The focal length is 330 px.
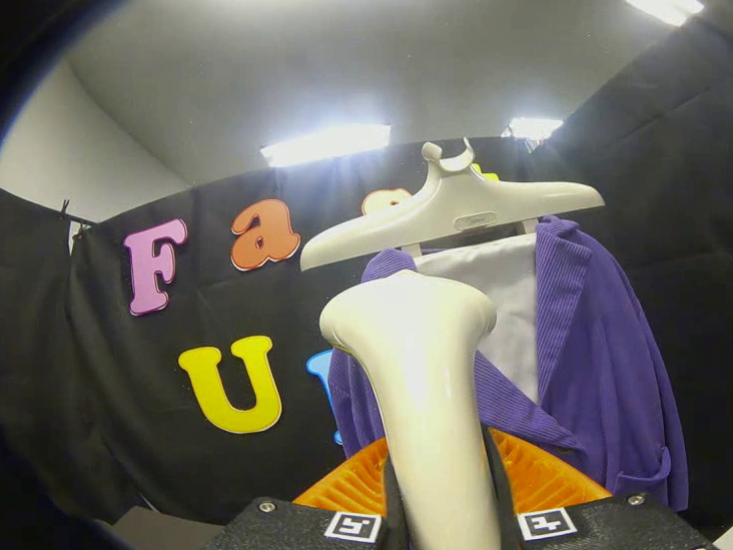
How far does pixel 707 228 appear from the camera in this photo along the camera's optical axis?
403 mm

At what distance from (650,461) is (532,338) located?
258 mm

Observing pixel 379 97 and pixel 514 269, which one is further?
pixel 379 97

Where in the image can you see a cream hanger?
[453,207]

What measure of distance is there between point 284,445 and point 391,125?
2.806m

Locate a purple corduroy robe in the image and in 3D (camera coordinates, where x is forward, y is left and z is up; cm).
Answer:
[598, 358], at (27.3, -24.0, -10.2)

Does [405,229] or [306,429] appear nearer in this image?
[405,229]

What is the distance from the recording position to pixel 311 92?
6.711 ft

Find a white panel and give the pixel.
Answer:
[503,308]

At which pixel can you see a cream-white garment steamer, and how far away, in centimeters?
[422, 388], 12.1 centimeters

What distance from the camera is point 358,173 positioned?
1065mm

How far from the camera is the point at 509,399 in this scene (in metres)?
0.266

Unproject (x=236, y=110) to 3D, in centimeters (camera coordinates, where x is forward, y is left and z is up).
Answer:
(200.4, 103.9, 135.9)

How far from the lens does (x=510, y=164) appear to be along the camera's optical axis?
3.722ft

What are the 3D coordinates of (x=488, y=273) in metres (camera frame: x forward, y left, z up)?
(0.328, -0.127, 0.002)

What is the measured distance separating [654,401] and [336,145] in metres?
2.992

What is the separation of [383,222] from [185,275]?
0.817 metres

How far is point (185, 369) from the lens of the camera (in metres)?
0.844

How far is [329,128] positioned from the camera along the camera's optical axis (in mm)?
2585

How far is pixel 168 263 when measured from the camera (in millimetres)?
920

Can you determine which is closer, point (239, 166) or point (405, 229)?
point (405, 229)
